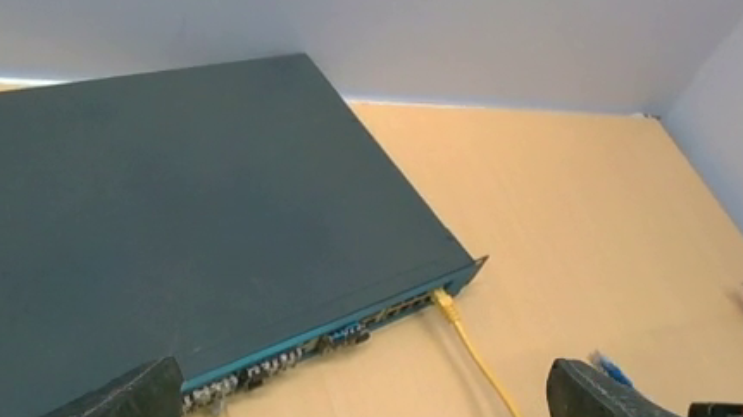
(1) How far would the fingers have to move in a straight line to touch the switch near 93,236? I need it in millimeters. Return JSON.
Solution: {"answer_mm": 378}
